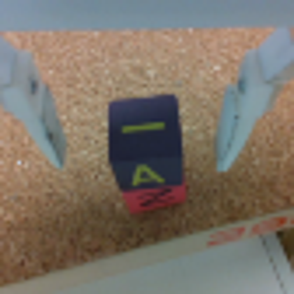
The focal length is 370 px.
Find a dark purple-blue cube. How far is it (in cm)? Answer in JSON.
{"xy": [148, 148], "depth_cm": 16.9}
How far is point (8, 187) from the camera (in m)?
0.234
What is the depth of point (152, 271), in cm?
30.8
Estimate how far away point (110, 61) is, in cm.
28.0
